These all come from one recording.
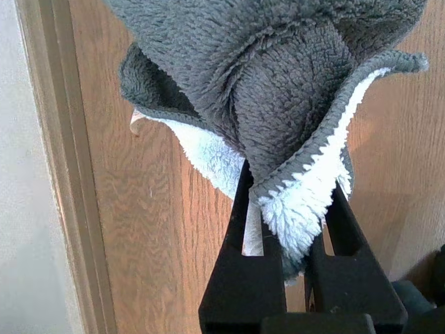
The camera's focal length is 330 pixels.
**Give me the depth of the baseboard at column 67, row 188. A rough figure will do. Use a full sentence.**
The distance from the camera to the baseboard at column 67, row 188 is 47 cm.

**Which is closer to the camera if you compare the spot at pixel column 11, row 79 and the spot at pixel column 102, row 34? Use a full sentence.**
The spot at pixel column 11, row 79 and the spot at pixel column 102, row 34 differ in depth, and the closer of them is the spot at pixel column 11, row 79.

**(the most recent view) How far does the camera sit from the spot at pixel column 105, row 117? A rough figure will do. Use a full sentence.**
The spot at pixel column 105, row 117 sits 48 cm from the camera.

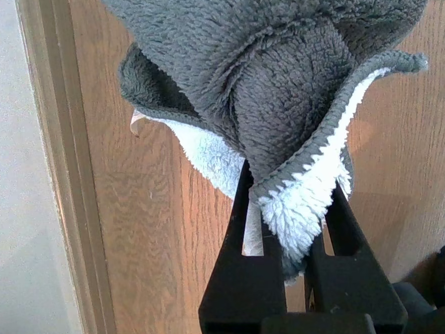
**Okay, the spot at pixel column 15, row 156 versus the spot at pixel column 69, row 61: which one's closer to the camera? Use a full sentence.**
In the comparison between the spot at pixel column 15, row 156 and the spot at pixel column 69, row 61, the closer to the camera is the spot at pixel column 15, row 156.

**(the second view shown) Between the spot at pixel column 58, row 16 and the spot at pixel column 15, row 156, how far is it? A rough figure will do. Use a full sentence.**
The distance of the spot at pixel column 15, row 156 from the spot at pixel column 58, row 16 is about 17 cm.

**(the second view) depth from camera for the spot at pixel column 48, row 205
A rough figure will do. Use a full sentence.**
The estimated depth of the spot at pixel column 48, row 205 from the camera is 45 cm.

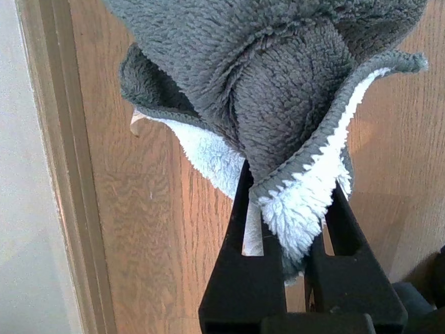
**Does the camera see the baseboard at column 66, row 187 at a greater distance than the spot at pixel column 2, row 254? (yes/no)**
yes

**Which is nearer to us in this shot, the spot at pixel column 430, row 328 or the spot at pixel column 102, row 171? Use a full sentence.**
Of the spot at pixel column 430, row 328 and the spot at pixel column 102, row 171, the shallower in depth is the spot at pixel column 430, row 328.

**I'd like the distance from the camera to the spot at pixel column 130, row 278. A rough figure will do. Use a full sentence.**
The spot at pixel column 130, row 278 lies at roughly 60 cm from the camera.

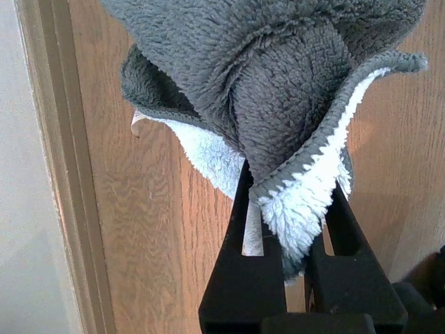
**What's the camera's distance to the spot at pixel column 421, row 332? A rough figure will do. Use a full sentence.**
The camera depth at the spot at pixel column 421, row 332 is 34 cm.

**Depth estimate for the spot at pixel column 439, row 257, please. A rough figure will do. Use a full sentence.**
The spot at pixel column 439, row 257 lies at roughly 49 cm from the camera.

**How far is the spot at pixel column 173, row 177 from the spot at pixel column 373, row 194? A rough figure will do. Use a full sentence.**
Going straight from the spot at pixel column 173, row 177 to the spot at pixel column 373, row 194 covers 31 cm.

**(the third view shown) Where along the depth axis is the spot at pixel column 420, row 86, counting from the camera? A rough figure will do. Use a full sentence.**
Measured from the camera, the spot at pixel column 420, row 86 is 42 cm away.

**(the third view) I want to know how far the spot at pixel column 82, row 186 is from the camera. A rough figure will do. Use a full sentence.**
The spot at pixel column 82, row 186 has a depth from the camera of 49 cm.

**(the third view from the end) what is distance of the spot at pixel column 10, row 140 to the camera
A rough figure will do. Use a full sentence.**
In camera coordinates, the spot at pixel column 10, row 140 has a depth of 37 cm.

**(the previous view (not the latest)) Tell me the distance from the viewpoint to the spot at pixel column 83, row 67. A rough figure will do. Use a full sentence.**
Looking through the camera, the spot at pixel column 83, row 67 is about 46 cm away.

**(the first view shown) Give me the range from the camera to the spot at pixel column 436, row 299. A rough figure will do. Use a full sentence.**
The z-distance from the camera to the spot at pixel column 436, row 299 is 49 cm.

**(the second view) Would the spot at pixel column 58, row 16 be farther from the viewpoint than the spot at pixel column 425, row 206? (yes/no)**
no

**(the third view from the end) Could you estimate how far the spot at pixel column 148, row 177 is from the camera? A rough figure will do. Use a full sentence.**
In camera coordinates, the spot at pixel column 148, row 177 has a depth of 52 cm.

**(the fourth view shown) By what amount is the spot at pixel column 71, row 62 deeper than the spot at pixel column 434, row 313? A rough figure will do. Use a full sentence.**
From the viewpoint, the spot at pixel column 71, row 62 is farther than the spot at pixel column 434, row 313 by approximately 8 cm.

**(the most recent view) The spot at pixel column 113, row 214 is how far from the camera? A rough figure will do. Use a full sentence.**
From where the picture was taken, the spot at pixel column 113, row 214 is about 55 cm away.

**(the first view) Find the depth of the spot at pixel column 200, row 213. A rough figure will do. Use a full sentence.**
The camera depth at the spot at pixel column 200, row 213 is 53 cm.

